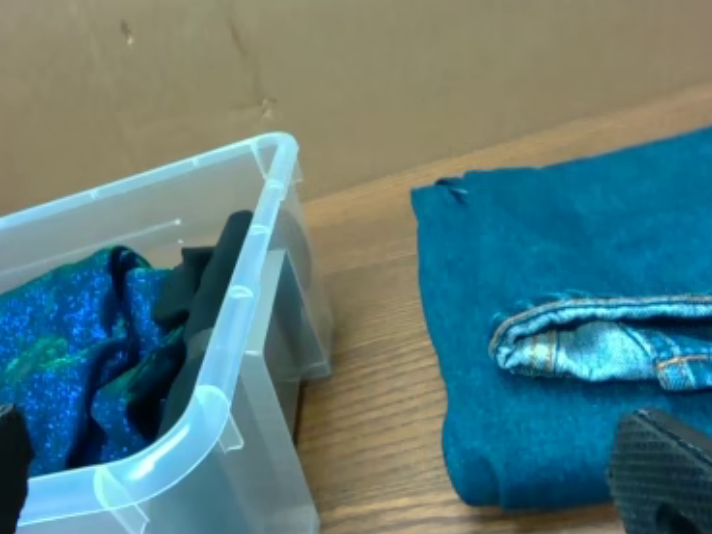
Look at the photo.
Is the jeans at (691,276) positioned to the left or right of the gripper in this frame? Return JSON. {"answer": "right"}
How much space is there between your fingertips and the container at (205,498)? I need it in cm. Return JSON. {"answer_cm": 11.1}
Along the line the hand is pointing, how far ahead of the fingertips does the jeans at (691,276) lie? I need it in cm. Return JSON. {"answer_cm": 18.2}
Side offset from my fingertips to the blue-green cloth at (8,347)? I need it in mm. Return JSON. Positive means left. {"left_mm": 174}
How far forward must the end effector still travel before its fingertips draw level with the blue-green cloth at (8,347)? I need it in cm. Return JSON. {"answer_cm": 21.0}
